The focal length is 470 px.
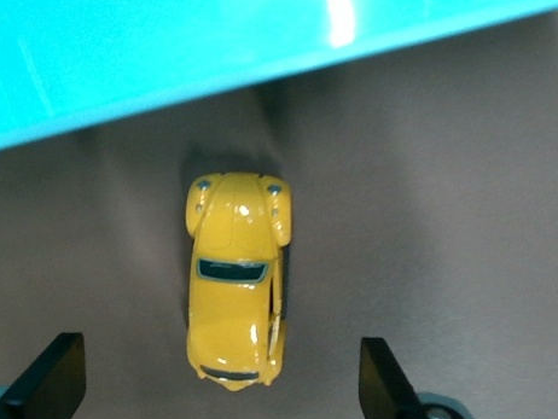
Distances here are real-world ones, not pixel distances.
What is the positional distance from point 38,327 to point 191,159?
12.9cm

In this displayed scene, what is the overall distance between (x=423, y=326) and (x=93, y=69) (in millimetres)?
200

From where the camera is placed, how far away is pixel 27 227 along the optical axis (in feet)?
0.77

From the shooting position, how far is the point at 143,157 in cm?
22.2

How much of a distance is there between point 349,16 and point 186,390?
20.5 centimetres

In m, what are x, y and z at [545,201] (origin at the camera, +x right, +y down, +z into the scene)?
(0.120, -0.004, 0.217)

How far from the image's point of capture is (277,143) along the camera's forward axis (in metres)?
0.22

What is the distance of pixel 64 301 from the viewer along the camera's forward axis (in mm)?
246

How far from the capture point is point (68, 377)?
13.7 centimetres

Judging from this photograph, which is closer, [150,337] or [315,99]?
[315,99]

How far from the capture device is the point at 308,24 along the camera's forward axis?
198mm

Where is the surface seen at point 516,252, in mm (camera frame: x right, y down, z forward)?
(110, 20, 223)

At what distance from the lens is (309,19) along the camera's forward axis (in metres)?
0.20

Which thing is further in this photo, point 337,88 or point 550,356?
point 550,356

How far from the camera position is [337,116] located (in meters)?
0.21

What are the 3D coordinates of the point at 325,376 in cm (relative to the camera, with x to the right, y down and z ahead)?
(2.4, 8.5, 24.6)

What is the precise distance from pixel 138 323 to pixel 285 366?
8.0 cm

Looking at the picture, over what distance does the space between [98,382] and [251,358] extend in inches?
4.09

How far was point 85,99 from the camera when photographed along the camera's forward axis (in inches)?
8.34

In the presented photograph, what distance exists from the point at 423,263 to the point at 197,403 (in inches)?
5.53

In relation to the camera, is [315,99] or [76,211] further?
[76,211]
